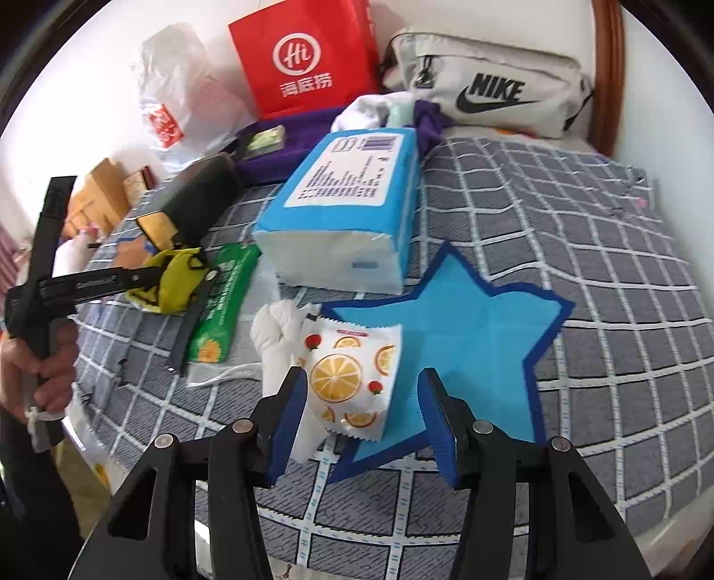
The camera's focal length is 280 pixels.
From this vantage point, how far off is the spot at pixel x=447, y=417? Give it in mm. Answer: 81 mm
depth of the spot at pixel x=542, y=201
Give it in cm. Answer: 21.0 cm
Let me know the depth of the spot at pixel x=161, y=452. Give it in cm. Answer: 5.5 cm
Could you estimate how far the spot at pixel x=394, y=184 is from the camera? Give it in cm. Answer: 15.8 cm
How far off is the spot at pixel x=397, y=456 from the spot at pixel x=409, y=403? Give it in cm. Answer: 2.8 cm
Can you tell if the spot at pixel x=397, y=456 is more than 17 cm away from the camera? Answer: no
